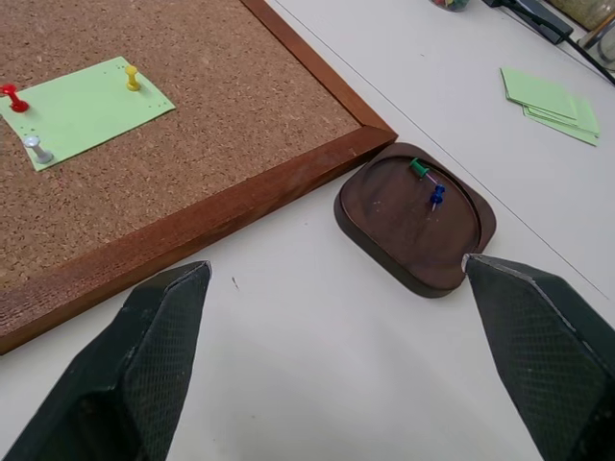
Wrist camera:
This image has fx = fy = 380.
What distance is the spot at (345, 341) from the camera at? Roughly is fine. Reply in plain English. In camera coordinates, the spot at (345, 341) has a depth of 8 inches.
Which one is more distant from the lens: the spot at (129, 135) or the spot at (311, 138)? Reply in plain English. Of the spot at (129, 135) and the spot at (311, 138), the one with the larger depth is the spot at (311, 138).
Give me the range from the camera to the spot at (333, 239). Roughly is fine. Reply in plain English. The spot at (333, 239) has a depth from the camera of 9 inches.
Please compute the straight-line distance between the spot at (129, 135) and the spot at (333, 239). Roughly is fine. Reply in plain English. The distance from the spot at (129, 135) to the spot at (333, 239) is 5 inches.
In this picture, how far from the camera is the spot at (381, 345)? Roughly is fine. Reply in plain English. The depth at the spot at (381, 345) is 8 inches.
